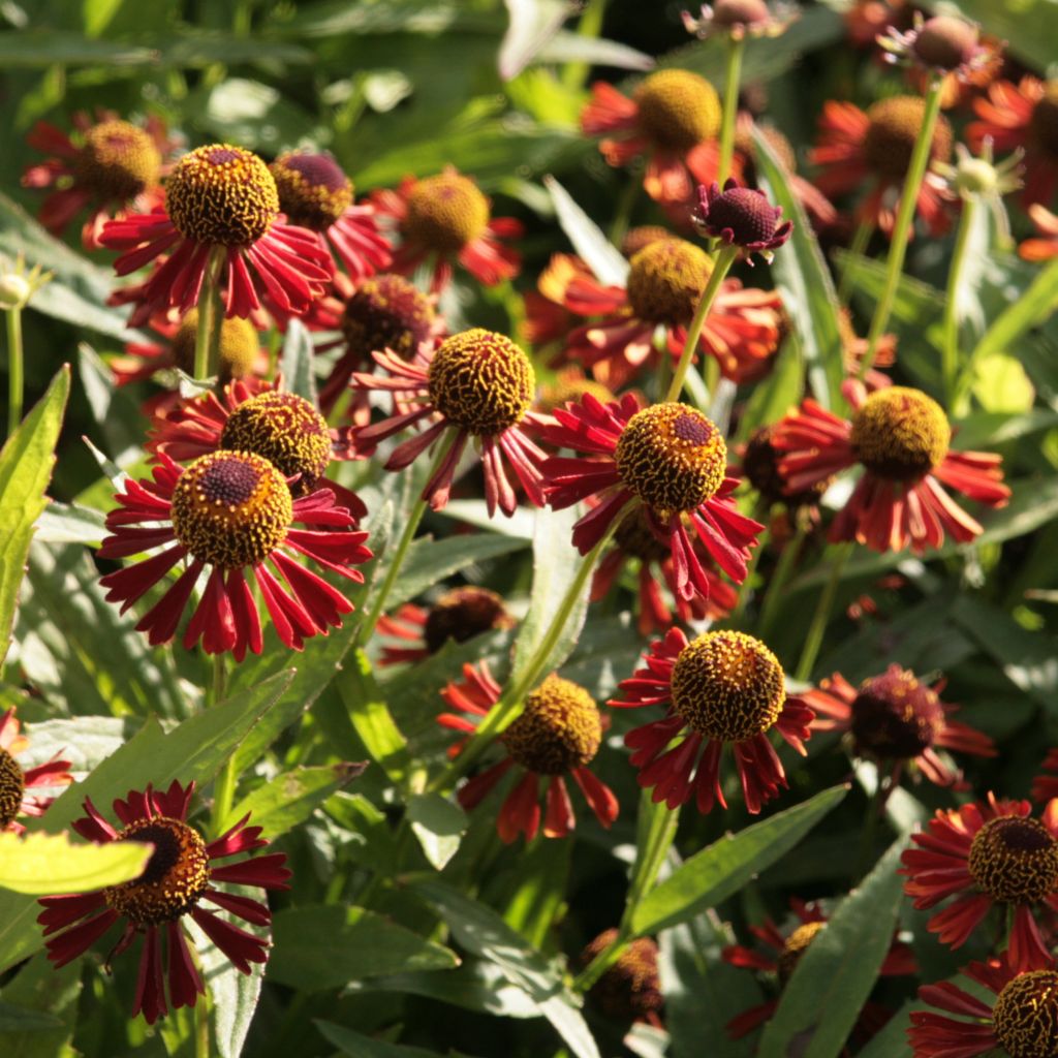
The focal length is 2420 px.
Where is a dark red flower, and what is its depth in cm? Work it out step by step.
Position in the image: (228, 546)
Endpoints: (107, 527), (362, 576)
Size in pixels = sqrt((362 - 107)^2 + (576 - 527)^2) = 260 px
Real size ≈ 4.0 cm
Distance from the camera = focal length * real size / size in pixels = 2420 * 4.0 / 260 = 37.2 cm
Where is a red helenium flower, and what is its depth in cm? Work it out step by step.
Position in the image: (166, 898)
Endpoints: (52, 962), (266, 843)
Size in pixels = sqrt((266 - 52)^2 + (962 - 843)^2) = 245 px
Real size ≈ 3.7 cm
Distance from the camera = focal length * real size / size in pixels = 2420 * 3.7 / 245 = 36.5 cm
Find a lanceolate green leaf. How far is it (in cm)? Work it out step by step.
Position in the image: (804, 284)
Endpoints: (759, 130), (836, 405)
Size in pixels = sqrt((836 - 759)^2 + (405 - 130)^2) = 286 px
Real size ≈ 6.2 cm
Distance from the camera = focal length * real size / size in pixels = 2420 * 6.2 / 286 = 52.5 cm
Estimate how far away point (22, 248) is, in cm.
50.9
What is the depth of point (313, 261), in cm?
41.8
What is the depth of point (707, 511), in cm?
39.3
